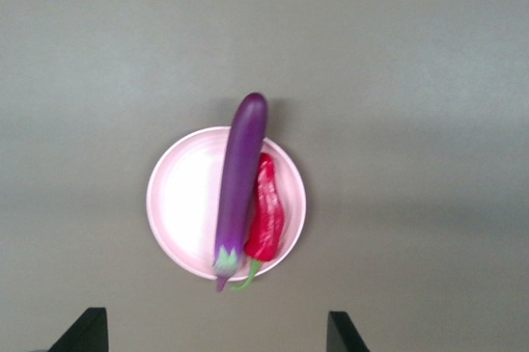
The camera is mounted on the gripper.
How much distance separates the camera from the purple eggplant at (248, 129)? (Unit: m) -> Around 0.392 m.
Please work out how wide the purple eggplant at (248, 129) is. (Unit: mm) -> Just about 38 mm.
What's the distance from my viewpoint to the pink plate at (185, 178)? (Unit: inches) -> About 18.9 in.
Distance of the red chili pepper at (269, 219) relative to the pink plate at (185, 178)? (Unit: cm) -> I'd say 12.0 cm.
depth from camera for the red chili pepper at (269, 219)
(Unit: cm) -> The camera is 44.8 cm from the red chili pepper at (269, 219).
